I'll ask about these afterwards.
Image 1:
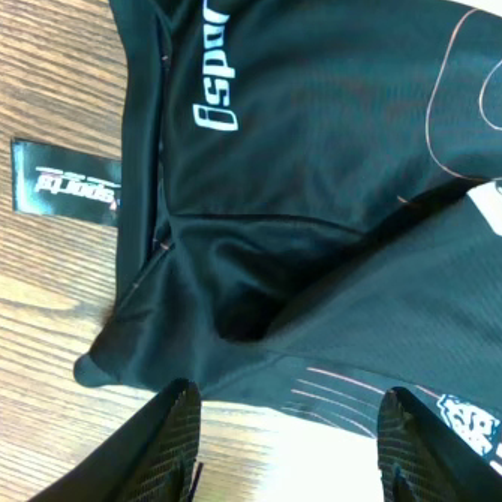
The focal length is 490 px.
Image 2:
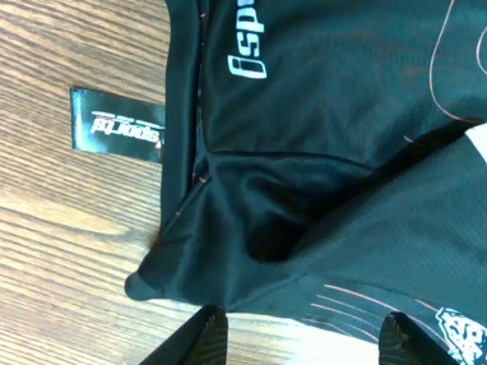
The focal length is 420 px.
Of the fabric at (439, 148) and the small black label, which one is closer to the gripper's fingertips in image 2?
fabric

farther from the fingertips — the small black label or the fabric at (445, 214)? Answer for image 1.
small black label

